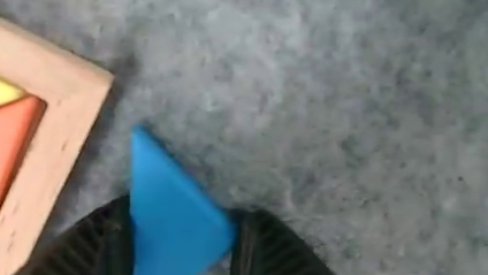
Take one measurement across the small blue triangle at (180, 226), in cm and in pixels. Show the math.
Real size: about 2.3 cm
Edge pixels: (132, 226), (233, 226)
Apparent size = 233 - 132 = 101 px
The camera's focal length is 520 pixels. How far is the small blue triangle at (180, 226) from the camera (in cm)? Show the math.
Distance from the camera = focal length * real size / apparent size = 520 * 2.3 / 101 = 11.8 cm
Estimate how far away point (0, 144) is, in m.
0.10
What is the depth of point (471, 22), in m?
0.11
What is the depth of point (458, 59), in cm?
11.6
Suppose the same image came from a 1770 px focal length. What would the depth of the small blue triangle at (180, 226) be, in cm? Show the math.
Distance from the camera = focal length * real size / apparent size = 1770 * 2.3 / 101 = 40.3 cm
